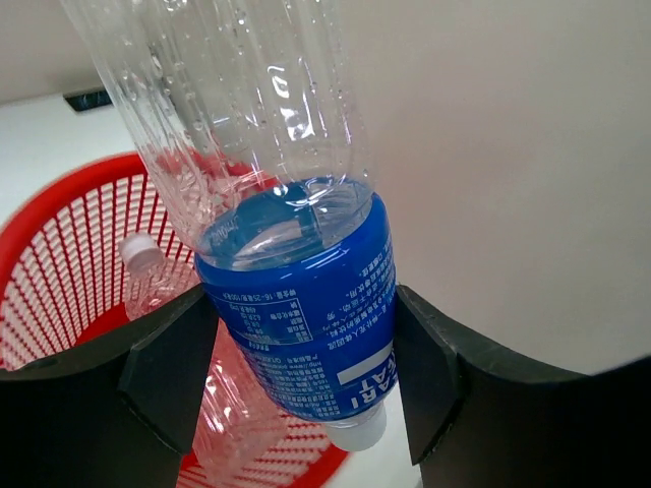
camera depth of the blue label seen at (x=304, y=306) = 4.1 in
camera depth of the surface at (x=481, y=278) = 20.8 in
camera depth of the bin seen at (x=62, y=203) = 9.7 in
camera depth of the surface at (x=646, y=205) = 14.9 in
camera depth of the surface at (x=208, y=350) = 5.3 in
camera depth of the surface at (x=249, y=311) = 4.3 in
